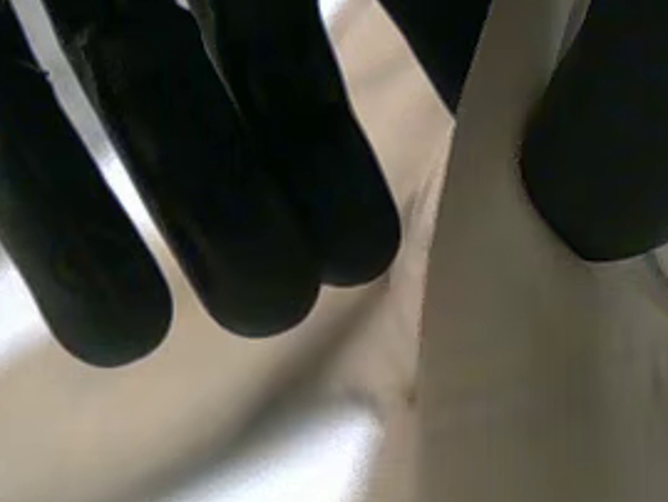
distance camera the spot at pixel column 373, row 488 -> 31.6 cm
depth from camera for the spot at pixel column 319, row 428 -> 36.0 cm
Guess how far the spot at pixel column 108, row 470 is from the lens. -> 41.6 cm
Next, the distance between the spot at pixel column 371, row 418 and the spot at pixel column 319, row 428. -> 2.4 cm
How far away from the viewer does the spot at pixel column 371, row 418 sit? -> 34.7 cm
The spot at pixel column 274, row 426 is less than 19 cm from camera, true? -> no
